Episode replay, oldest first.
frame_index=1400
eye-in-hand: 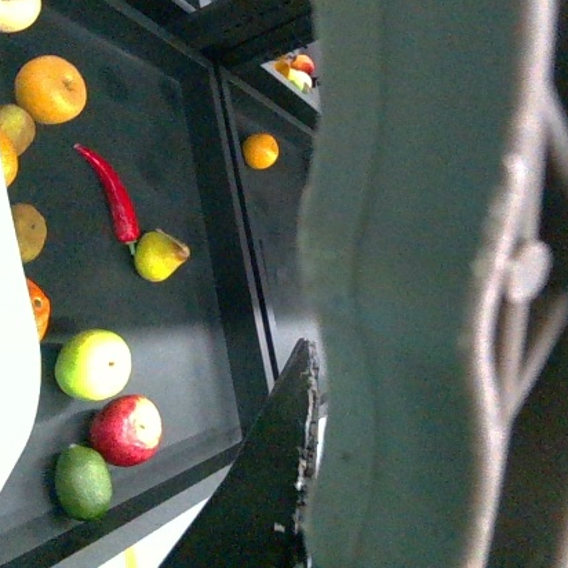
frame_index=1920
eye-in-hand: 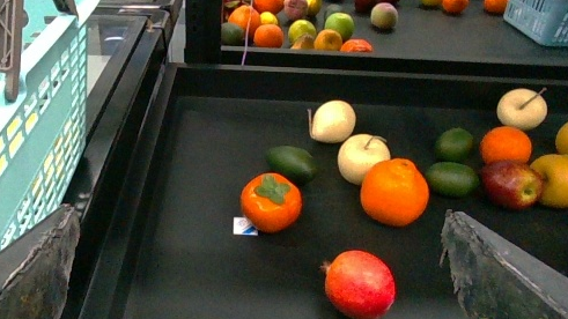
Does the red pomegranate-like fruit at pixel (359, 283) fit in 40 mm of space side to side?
no
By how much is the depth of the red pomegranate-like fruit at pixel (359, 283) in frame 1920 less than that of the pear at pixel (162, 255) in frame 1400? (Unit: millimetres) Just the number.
237
